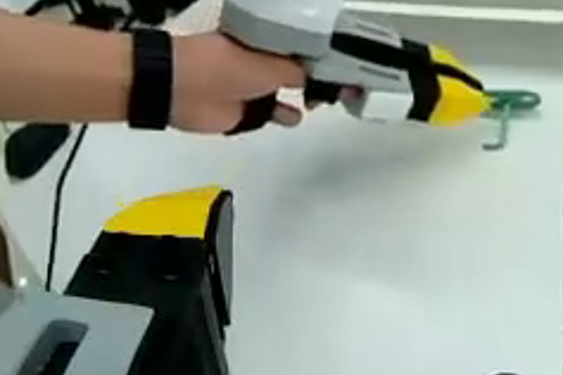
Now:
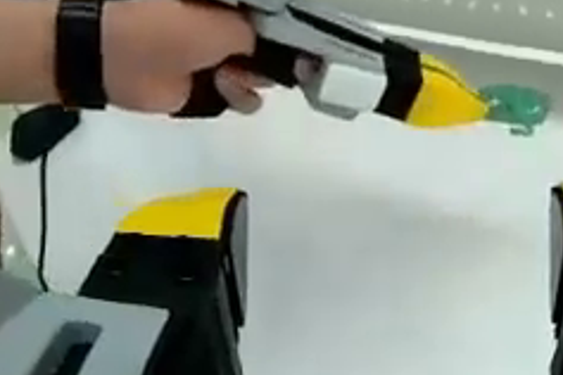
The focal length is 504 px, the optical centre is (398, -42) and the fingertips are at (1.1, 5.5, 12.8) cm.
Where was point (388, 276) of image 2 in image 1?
[384, 251]
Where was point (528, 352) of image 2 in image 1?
[530, 314]
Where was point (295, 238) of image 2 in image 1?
[288, 224]
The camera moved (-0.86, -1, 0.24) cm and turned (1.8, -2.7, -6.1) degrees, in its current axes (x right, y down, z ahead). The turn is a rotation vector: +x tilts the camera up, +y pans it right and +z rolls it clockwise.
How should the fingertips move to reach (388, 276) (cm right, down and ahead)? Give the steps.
In image 1: (384, 251)
Lens distortion: too large to triangulate
Depth by eye ≈ 25.7 cm
Right of the camera ≈ -0.6 cm
Down from the camera ≈ 19.0 cm
From the fingertips = (right, down, depth) - fingertips = (-0.6, 19.0, 25.7) - (1.1, 5.5, 12.8) = (-1.7, 13.5, 12.9) cm
Would closing now pinch that exact spot? no
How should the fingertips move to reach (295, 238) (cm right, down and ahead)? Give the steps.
In image 1: (288, 224)
Lens distortion: too large to triangulate
Depth by eye ≈ 29.6 cm
Right of the camera ≈ -6.9 cm
Down from the camera ≈ 18.9 cm
From the fingertips = (right, down, depth) - fingertips = (-6.9, 18.9, 29.6) - (1.1, 5.5, 12.8) = (-8.0, 13.4, 16.8) cm
Would closing now pinch that exact spot? no
